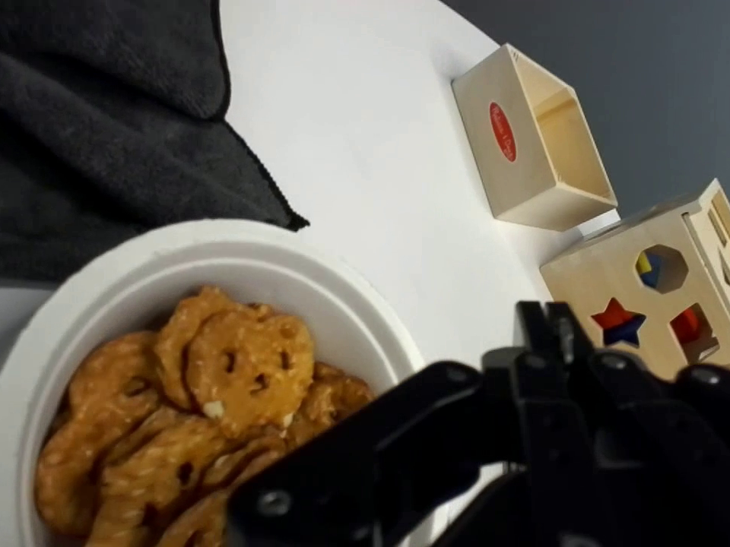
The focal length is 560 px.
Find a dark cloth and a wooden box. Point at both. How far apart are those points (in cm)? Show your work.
Dark cloth: at (97, 153), depth ~ 18.7 cm
Wooden box: at (537, 156), depth ~ 43.7 cm
Offset across the image ~ 19.9 cm
Depth offset = 43.7 - 18.7 = 25.0 cm
Total distance = sqrt(offset across the image**2 + depth offset**2) = sqrt(19.9**2 + 25.0**2) = 32.0 cm
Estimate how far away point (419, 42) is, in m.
0.473
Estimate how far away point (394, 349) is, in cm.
23.0
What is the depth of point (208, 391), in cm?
18.0
